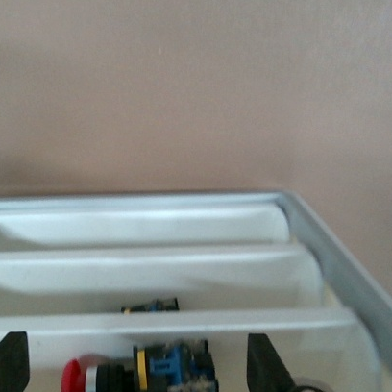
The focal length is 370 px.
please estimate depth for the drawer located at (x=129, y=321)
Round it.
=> The distance between the camera and the drawer located at (x=129, y=321) comes out to 19cm.
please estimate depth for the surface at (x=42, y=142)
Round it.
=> The distance between the camera and the surface at (x=42, y=142) comes out to 30cm.
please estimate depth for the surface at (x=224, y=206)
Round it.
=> The distance between the camera and the surface at (x=224, y=206) comes out to 31cm.
